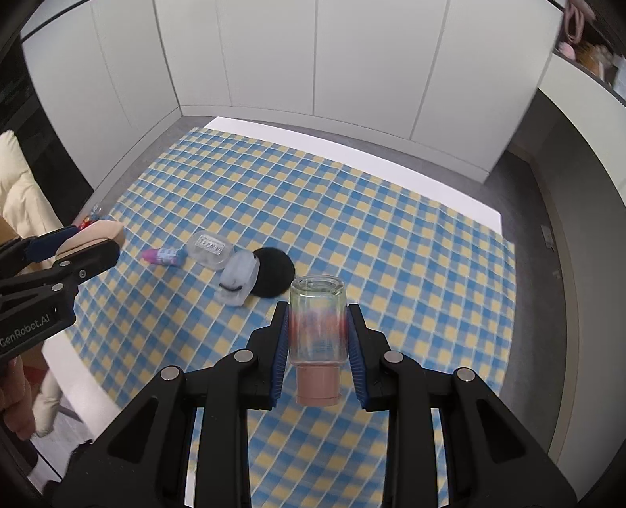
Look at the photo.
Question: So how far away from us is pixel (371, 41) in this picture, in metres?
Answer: 0.634m

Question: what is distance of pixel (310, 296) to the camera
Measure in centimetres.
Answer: 11.9cm

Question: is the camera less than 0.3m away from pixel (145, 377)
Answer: Yes

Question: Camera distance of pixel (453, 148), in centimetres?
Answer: 91.3cm

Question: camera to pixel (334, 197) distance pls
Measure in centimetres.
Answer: 30.2cm

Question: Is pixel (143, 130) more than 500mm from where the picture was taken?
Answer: Yes

